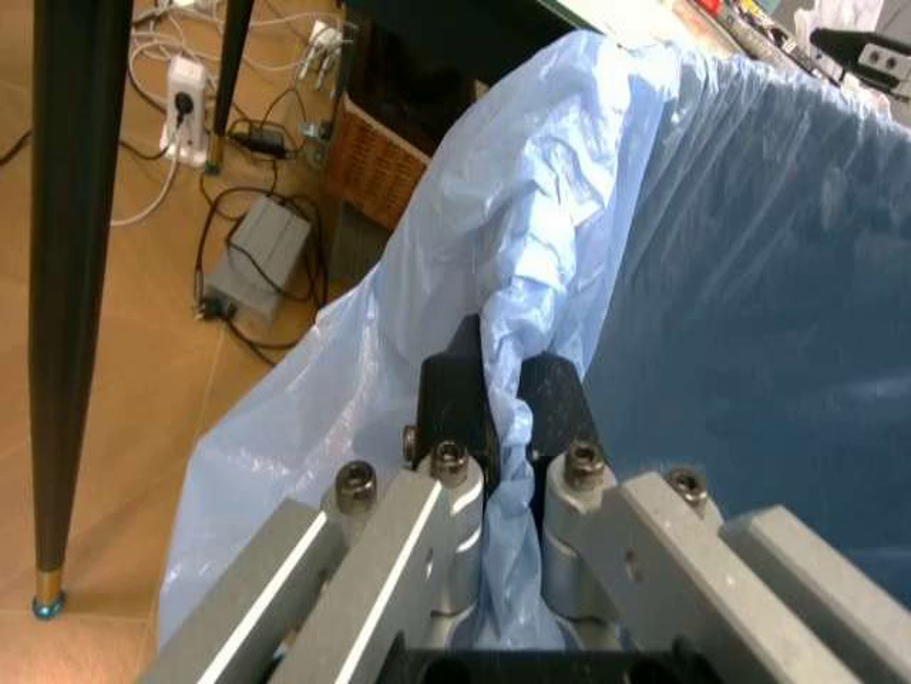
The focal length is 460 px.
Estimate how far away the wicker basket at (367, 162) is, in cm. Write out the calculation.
Physical span ~ 17.6 cm
Edge pixels: (342, 199), (390, 130)
Span in the image = sqrt((390 - 342)**2 + (199 - 130)**2) = 84 px
Depth = focal length * physical span / span in the image = 460 * 17.6 / 84 = 96.4 cm
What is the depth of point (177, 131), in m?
1.029
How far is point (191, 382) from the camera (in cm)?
84.1
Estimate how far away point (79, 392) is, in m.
0.418
